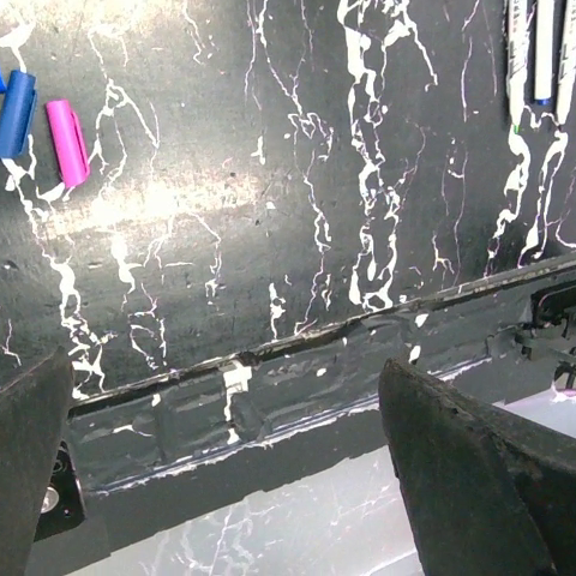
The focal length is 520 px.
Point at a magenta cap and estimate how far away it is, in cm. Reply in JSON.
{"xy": [67, 142], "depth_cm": 25.8}
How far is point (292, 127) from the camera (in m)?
0.313
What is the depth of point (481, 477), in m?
0.086
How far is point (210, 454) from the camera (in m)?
0.379
